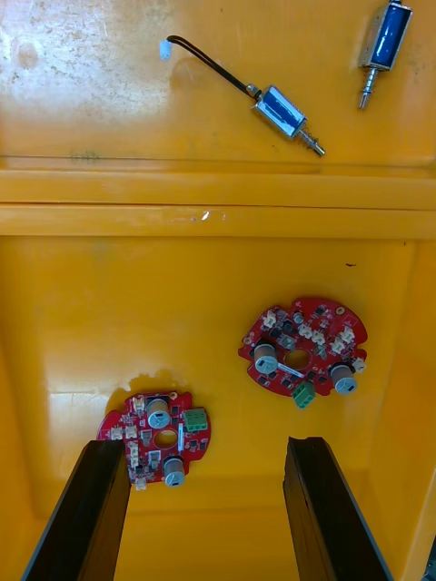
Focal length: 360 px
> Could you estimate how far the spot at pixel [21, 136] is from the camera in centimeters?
21.6
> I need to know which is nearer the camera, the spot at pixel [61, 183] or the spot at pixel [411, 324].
spot at pixel [61, 183]
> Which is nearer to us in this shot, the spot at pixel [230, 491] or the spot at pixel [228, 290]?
spot at pixel [228, 290]
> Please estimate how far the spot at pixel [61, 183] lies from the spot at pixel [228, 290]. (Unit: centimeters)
13.3
